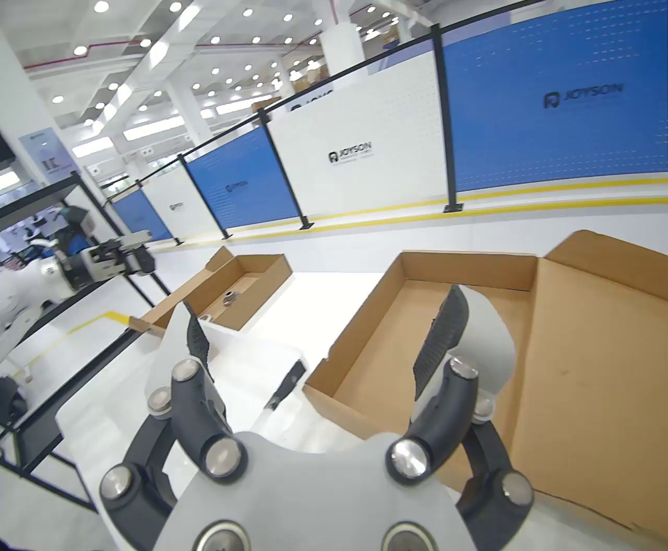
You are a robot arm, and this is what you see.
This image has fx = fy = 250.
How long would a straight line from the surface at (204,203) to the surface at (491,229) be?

323.4 cm

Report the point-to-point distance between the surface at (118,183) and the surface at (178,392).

566.9 cm

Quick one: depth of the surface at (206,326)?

46.7 cm

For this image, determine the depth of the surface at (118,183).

421.1 cm

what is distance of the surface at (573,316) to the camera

26.8 cm

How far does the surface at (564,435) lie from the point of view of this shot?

19.1 cm

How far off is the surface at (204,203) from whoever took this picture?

329.1 cm

